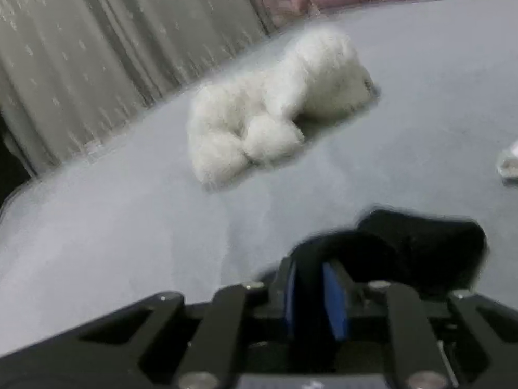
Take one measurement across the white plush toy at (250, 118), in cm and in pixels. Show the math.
Actual size: about 26.8 cm
Opposite edges: (189, 150), (359, 62)
Apparent size = sqrt((359 - 189)^2 + (150 - 62)^2) = 191 px
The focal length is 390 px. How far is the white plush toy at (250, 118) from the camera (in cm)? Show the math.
Depth = focal length * actual size / apparent size = 390 * 26.8 / 191 = 54.7 cm
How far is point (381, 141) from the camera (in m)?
0.408
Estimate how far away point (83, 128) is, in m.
2.025
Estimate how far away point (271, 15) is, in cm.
227.3
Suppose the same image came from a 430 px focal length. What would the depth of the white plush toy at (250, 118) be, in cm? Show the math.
Depth = focal length * actual size / apparent size = 430 * 26.8 / 191 = 60.3 cm
